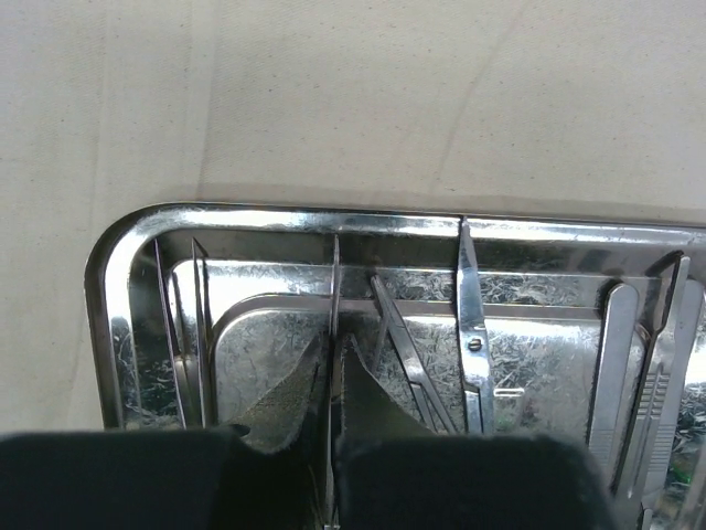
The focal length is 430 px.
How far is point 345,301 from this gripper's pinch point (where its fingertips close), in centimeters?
1.5

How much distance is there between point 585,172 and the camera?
144mm

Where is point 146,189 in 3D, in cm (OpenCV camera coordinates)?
(-7.3, -2.7, 14.5)

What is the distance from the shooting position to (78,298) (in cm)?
15.6

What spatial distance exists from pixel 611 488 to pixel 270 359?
153mm

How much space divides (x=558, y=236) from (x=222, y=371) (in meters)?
0.132

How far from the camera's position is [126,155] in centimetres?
14.2

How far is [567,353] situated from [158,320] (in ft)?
0.503

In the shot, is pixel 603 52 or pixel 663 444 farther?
pixel 663 444

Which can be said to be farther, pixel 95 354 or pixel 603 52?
pixel 95 354

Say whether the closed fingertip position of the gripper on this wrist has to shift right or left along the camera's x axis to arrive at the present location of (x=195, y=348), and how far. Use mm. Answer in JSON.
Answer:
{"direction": "left", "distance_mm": 53}

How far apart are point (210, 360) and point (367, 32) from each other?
127mm

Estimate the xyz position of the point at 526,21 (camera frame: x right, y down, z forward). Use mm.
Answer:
(52, -77, 132)

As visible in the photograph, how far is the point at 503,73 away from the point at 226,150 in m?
0.093

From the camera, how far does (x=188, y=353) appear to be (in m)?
0.161

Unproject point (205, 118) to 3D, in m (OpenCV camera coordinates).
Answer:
(-0.050, -0.049, 0.139)

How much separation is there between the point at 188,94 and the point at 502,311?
0.429 feet

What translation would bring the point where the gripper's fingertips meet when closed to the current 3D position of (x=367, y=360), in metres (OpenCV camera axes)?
(0.011, 0.010, 0.013)

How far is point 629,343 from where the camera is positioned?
16.1 centimetres

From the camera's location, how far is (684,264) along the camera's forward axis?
0.152 metres

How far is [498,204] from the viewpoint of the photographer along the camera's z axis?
0.480 ft

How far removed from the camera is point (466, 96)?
13.8cm

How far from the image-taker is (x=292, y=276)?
153 millimetres

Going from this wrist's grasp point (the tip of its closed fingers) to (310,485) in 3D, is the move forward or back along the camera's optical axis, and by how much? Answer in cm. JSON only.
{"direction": "back", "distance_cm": 9.0}

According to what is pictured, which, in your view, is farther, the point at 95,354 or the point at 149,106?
the point at 95,354
